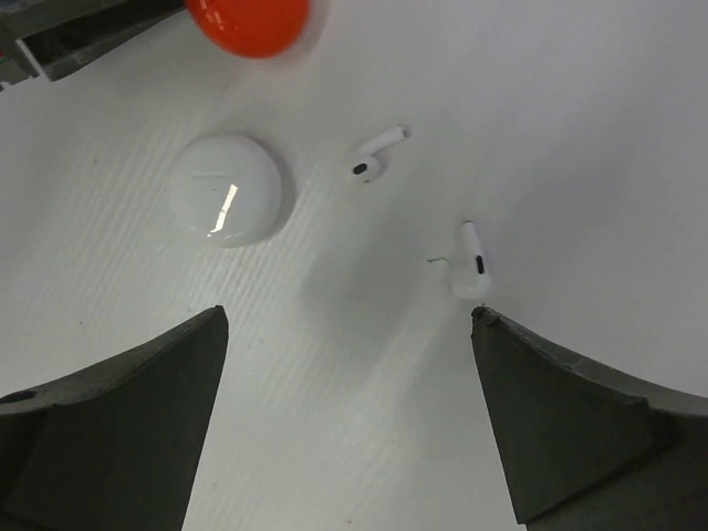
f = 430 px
Horizontally speaking, is the red disc at (251, 28) right of the tool tip?
A: Yes
B: No
=> B: No
Does the earbud at (365, 166) lie closer than 0.03 meters to the tips of the claw?
A: Yes
B: No
=> B: No
Find the distance between the red disc at (251, 28) and the camera.
A: 0.080 meters
B: 0.330 meters
C: 0.163 meters
=> C: 0.163 meters
